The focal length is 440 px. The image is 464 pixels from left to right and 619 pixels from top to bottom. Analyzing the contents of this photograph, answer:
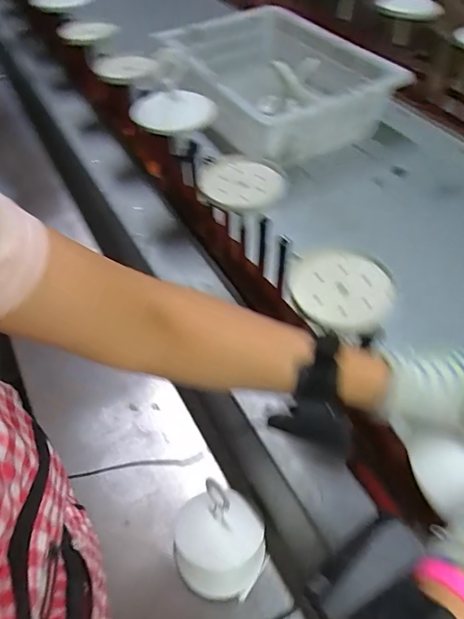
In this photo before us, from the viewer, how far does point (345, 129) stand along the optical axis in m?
0.959

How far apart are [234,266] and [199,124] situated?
0.229 metres

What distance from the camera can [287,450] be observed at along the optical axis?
21.41 inches

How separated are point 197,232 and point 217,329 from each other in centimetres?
44.9

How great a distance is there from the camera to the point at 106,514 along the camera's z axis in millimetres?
658

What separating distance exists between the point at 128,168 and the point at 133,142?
76 mm

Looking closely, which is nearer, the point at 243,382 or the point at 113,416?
the point at 243,382

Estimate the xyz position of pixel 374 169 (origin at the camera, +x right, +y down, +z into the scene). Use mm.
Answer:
(288, -285, 883)

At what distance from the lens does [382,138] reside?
3.132 ft

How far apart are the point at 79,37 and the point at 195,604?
3.310 ft

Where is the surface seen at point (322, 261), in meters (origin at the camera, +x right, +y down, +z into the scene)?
(0.100, -0.053, 0.480)

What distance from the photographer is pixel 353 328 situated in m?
0.429

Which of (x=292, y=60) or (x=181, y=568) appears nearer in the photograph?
(x=181, y=568)

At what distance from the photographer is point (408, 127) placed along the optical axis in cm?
98.2

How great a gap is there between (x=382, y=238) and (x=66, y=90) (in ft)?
2.645

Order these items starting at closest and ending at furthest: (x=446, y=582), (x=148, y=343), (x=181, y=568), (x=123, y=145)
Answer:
1. (x=446, y=582)
2. (x=148, y=343)
3. (x=181, y=568)
4. (x=123, y=145)

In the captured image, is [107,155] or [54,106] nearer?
[107,155]

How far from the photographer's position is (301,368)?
0.341m

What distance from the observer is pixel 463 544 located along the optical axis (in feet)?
0.891

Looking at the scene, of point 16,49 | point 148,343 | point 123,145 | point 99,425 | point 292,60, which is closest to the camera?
point 148,343

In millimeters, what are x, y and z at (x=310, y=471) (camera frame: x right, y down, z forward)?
(94, 193, 518)

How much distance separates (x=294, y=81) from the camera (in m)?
0.953

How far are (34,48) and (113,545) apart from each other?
1271 millimetres
